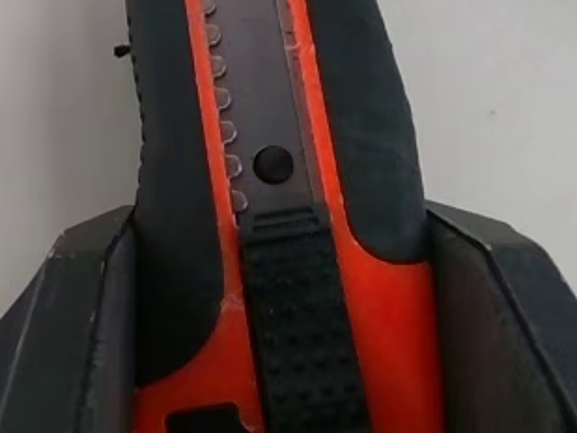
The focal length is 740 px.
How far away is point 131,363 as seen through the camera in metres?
0.082

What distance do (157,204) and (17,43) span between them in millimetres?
45

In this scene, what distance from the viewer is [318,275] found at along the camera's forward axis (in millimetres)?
86

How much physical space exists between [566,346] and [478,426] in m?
0.015

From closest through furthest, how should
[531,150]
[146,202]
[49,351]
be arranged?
[49,351] → [146,202] → [531,150]

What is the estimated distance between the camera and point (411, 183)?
0.295 feet

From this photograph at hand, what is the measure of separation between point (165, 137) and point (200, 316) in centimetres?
2.2

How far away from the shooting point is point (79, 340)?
0.066 metres

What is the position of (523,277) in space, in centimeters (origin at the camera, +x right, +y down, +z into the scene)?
(2.3, 0.6, 7.4)

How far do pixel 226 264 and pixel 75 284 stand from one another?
0.066 ft

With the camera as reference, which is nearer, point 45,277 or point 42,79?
point 45,277

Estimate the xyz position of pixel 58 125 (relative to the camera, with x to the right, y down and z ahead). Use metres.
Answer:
(-0.035, -0.014, 0.110)

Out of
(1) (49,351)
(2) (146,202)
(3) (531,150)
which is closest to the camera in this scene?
(1) (49,351)

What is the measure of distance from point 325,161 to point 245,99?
1.3cm

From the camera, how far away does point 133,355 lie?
0.274 ft

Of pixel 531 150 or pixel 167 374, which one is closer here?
pixel 167 374

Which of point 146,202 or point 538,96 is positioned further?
point 538,96

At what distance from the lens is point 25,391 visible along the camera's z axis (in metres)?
0.062

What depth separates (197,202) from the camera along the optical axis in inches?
3.44

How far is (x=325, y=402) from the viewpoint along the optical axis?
3.25 inches

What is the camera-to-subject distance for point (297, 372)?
83 millimetres

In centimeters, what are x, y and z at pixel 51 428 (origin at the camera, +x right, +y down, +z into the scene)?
(-1.9, 1.7, 6.0)
